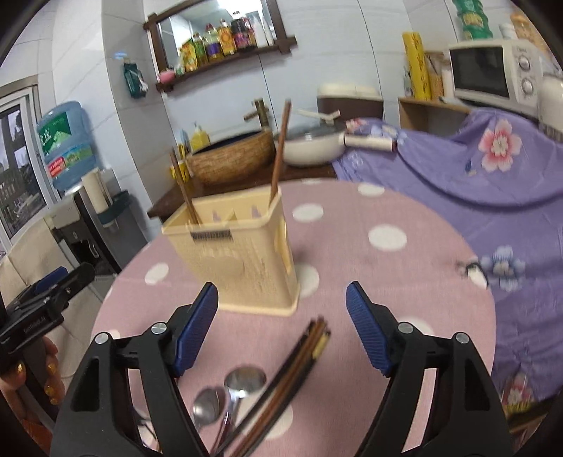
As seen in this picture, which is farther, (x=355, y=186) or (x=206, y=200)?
(x=355, y=186)

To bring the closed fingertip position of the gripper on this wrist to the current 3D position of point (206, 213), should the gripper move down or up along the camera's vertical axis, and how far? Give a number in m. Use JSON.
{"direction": "up", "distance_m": 0.055}

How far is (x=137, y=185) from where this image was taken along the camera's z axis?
83.0cm

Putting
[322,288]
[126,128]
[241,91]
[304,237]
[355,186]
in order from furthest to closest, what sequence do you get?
[241,91] → [126,128] → [355,186] → [304,237] → [322,288]

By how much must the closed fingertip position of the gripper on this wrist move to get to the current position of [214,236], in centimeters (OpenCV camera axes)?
(-7.1, -2.7, 9.0)

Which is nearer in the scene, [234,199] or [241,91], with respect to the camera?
[234,199]

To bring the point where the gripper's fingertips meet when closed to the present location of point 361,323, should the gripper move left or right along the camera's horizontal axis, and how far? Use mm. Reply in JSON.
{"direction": "right", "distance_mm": 36}

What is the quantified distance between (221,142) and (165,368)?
3.599 feet

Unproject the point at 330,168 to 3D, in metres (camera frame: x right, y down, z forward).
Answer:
(0.173, -0.201, 0.719)

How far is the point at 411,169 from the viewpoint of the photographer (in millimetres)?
575

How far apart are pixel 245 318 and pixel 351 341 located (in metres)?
0.15

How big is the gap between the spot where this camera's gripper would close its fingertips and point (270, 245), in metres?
0.09

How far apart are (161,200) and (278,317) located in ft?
2.89

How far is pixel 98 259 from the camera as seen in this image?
29.87 inches

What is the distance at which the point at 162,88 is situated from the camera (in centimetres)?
88.3

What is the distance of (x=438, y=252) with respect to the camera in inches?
11.47

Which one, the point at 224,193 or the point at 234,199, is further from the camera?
the point at 224,193

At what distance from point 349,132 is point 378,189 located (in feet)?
0.96

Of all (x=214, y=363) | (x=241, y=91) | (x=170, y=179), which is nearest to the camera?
(x=214, y=363)

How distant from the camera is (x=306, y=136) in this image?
0.68 metres

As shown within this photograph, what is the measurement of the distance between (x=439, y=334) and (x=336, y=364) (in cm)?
13.4

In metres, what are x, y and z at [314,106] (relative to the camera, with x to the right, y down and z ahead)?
(0.173, -0.626, 0.992)

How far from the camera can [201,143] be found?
1046 mm

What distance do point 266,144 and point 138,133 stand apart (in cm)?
62.7

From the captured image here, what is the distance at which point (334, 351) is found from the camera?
0.22 meters

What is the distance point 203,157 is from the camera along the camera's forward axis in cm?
73.2

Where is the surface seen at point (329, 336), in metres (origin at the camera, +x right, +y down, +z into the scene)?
(0.059, 0.136, 0.239)
